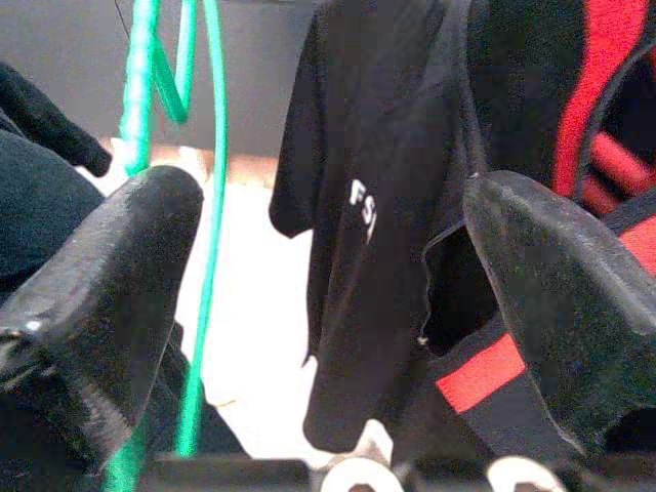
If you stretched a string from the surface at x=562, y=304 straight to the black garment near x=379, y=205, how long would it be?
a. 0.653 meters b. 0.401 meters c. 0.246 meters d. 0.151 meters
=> c.
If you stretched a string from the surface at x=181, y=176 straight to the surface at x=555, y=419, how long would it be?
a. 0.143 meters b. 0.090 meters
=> b.
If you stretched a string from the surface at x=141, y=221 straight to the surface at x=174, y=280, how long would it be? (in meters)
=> 0.018 meters.
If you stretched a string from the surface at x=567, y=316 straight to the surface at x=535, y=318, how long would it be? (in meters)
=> 0.009 meters.
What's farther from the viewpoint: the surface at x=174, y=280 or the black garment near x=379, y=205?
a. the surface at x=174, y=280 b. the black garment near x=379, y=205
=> b.
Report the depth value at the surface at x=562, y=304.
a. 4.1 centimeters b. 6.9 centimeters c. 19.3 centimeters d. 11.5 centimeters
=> b.
